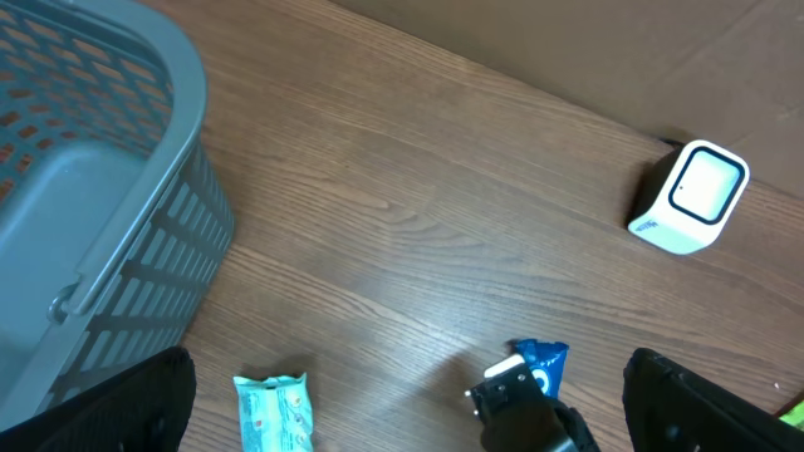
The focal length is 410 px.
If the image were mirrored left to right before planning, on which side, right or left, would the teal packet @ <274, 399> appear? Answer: right
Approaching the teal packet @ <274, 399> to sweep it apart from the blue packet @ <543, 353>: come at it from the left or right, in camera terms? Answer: right
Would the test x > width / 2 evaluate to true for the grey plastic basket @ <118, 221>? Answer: no
